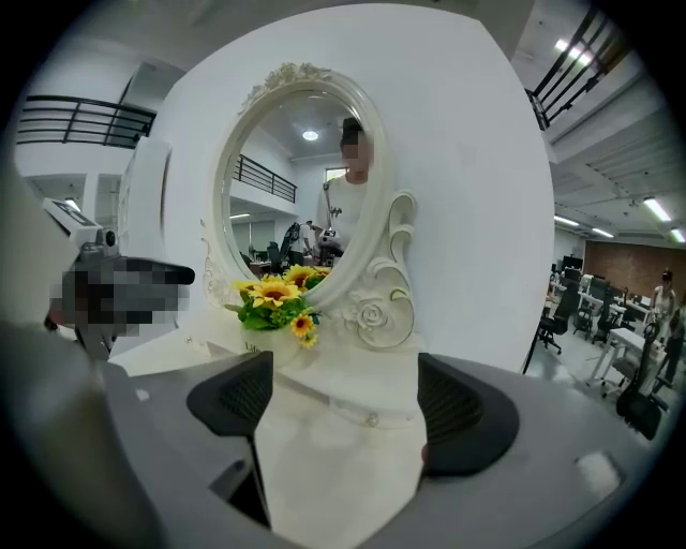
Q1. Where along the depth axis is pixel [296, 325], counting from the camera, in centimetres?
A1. 22.0

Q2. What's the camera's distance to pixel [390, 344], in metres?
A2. 0.318

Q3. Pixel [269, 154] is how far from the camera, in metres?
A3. 3.004

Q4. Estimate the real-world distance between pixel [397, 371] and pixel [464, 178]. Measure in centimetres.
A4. 40.1

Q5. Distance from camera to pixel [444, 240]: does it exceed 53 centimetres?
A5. no

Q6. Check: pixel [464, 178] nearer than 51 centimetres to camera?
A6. yes

